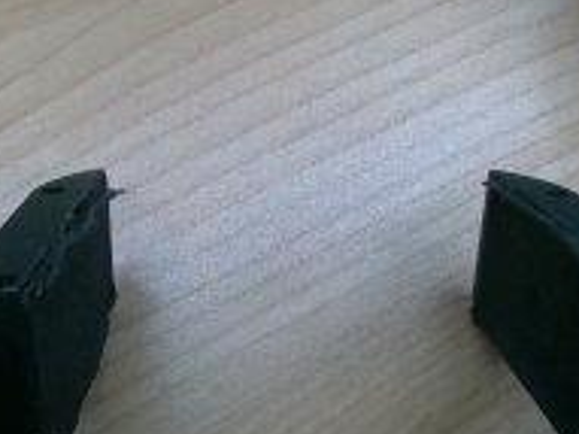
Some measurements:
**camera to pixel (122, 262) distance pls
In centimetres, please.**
~11.0 cm.

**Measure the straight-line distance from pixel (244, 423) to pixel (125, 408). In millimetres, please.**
~18 mm.

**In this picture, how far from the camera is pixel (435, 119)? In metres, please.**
~0.129 m.

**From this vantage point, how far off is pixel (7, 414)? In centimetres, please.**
~6.7 cm.

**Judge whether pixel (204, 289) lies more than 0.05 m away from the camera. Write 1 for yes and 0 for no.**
1

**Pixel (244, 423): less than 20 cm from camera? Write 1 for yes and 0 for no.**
1

